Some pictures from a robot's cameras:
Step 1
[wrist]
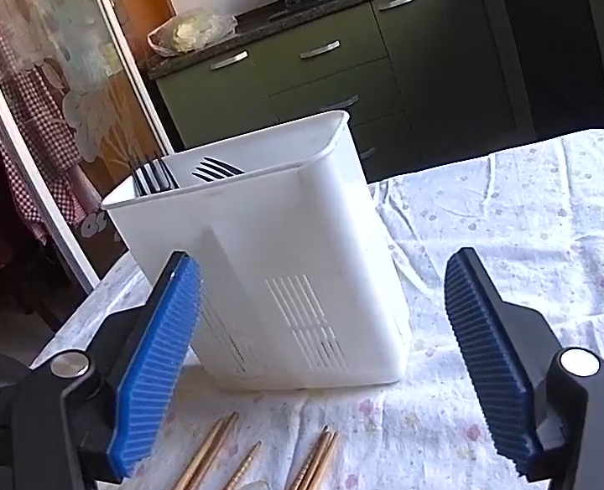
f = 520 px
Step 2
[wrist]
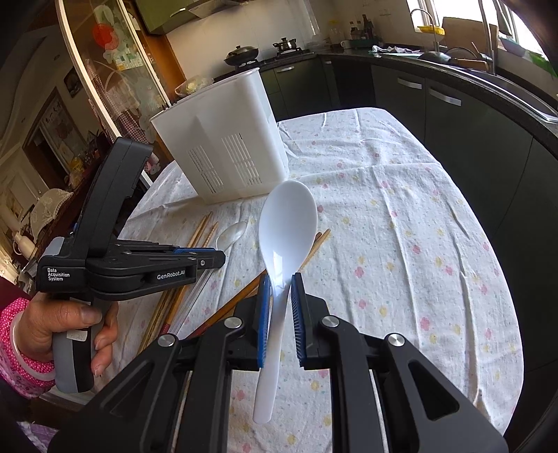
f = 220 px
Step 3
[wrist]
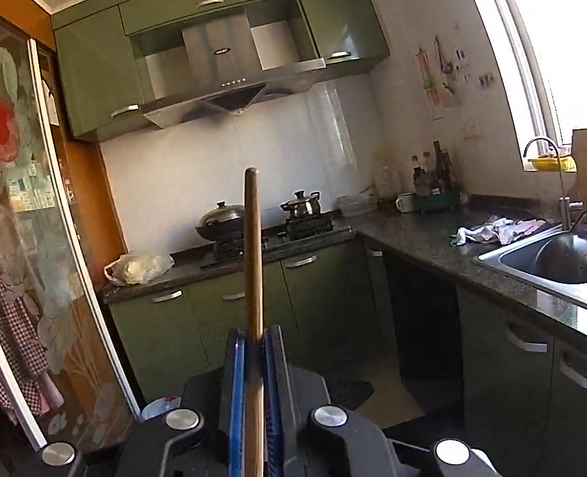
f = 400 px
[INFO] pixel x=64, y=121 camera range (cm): 179.9
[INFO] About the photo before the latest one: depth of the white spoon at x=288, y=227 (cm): 12.7
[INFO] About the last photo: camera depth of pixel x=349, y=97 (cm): 234.6
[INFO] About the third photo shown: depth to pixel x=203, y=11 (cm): 178.0
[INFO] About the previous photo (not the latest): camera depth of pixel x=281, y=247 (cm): 12.5
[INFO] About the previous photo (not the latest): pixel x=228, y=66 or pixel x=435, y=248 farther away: pixel x=228, y=66
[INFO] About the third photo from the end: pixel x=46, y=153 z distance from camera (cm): 124.4
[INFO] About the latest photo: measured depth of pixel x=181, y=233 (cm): 229.1
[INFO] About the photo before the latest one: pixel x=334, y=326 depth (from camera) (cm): 7.1
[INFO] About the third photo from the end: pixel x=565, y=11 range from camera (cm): 96.9
